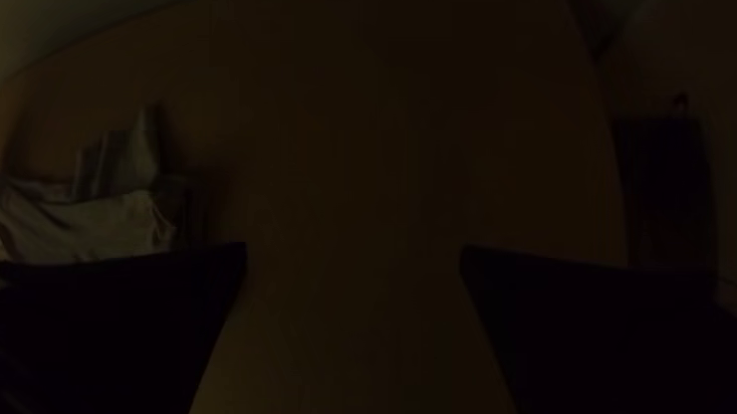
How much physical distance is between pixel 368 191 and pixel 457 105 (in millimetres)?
127

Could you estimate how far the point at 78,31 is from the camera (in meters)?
0.39

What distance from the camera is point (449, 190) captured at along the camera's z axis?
1.062 feet

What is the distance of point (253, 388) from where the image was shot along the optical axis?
315 mm

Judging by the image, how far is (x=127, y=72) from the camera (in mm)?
371

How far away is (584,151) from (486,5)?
207 millimetres

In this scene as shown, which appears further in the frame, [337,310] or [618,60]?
[618,60]

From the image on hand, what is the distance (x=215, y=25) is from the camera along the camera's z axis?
0.37 m

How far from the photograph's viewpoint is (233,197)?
0.34 metres

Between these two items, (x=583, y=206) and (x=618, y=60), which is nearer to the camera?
(x=583, y=206)

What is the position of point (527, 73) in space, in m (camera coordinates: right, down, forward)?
(0.179, -0.144, 0.330)

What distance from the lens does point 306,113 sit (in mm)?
342

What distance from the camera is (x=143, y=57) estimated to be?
37.2 centimetres

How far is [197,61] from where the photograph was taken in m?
0.36

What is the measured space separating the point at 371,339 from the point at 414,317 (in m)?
0.05

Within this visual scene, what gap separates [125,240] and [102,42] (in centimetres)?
35.4

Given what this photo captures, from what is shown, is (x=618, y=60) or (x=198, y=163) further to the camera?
(x=618, y=60)

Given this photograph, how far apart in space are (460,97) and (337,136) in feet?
0.44

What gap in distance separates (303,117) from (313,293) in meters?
0.18

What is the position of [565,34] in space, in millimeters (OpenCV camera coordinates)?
(248, -204, 332)

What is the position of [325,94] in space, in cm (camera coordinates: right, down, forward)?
(-4.5, -11.8, 34.3)
